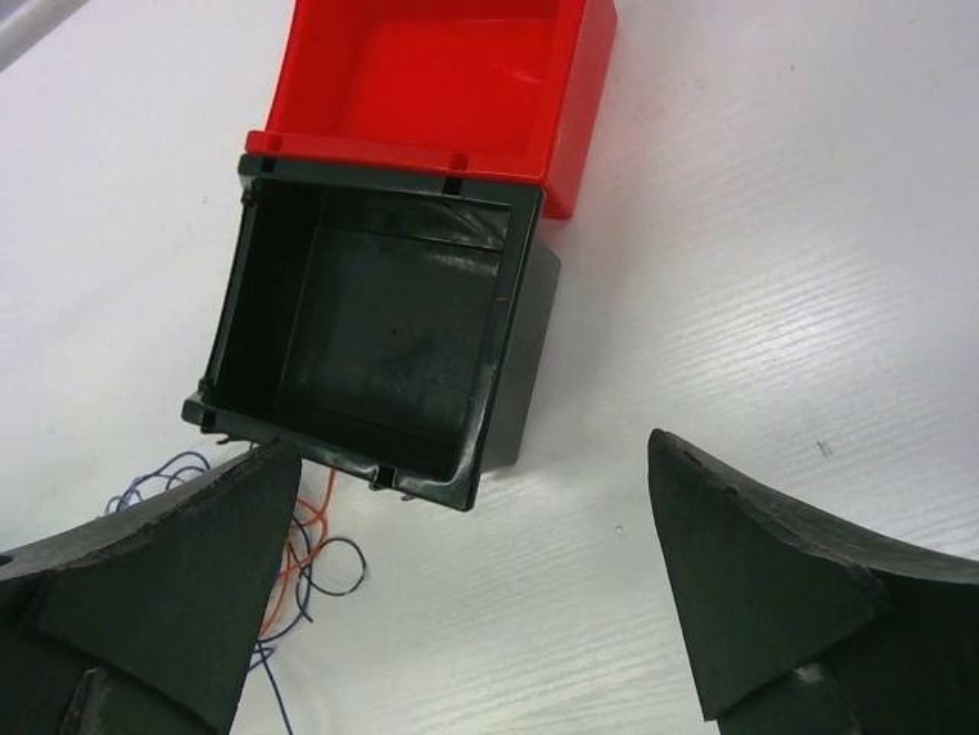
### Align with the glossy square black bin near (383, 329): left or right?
Left.

